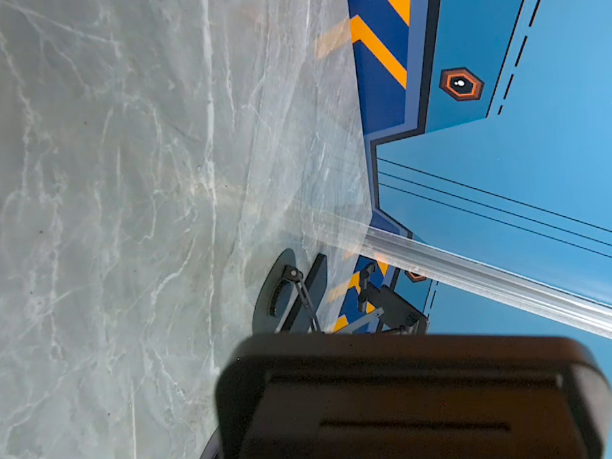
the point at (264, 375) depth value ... 77 mm
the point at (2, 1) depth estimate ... 149 mm
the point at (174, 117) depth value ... 231 mm
